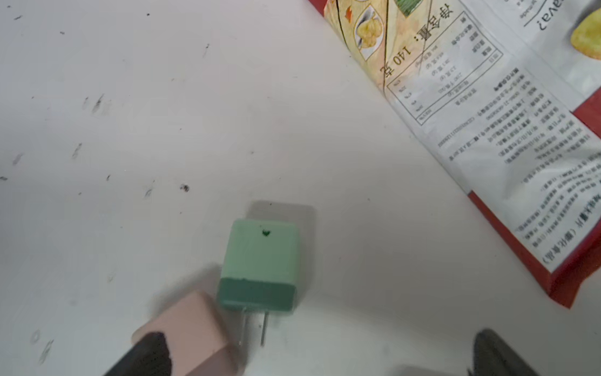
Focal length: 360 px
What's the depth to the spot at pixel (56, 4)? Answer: Its depth is about 0.316 meters.
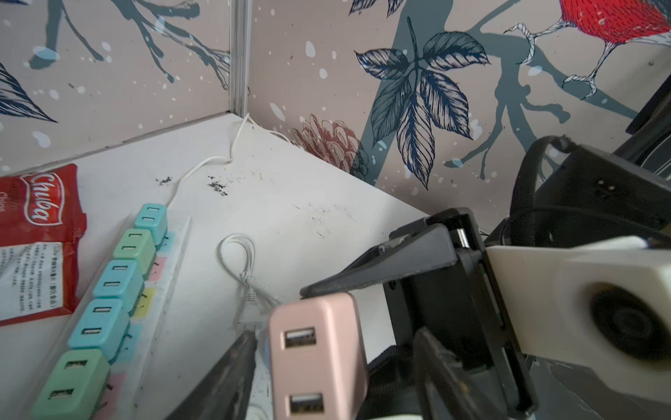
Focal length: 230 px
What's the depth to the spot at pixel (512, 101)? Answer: Its depth is about 0.491 meters.
